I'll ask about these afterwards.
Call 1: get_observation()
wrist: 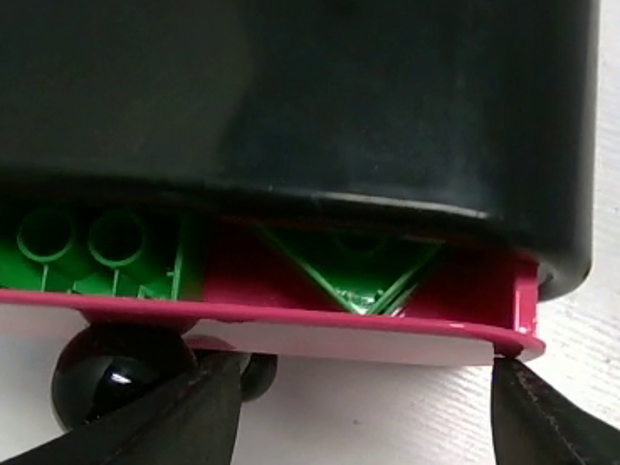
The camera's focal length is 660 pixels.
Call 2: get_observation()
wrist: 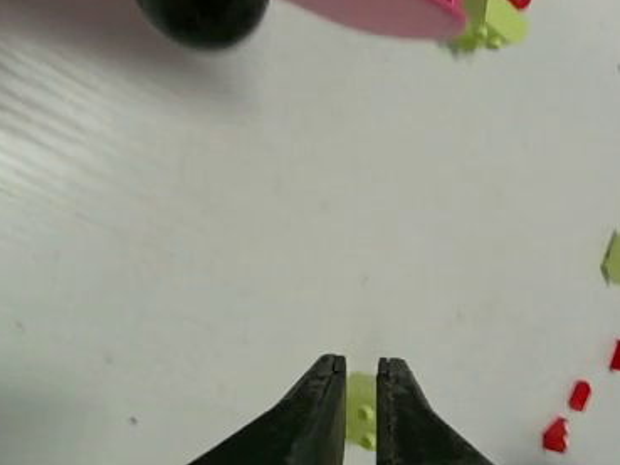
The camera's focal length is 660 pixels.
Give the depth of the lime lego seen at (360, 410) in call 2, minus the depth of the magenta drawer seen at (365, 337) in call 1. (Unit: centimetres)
20.4 centimeters
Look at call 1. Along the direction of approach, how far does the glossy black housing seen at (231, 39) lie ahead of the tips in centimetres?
3.6 centimeters
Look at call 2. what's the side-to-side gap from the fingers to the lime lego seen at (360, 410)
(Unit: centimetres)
0.8 centimeters to the left
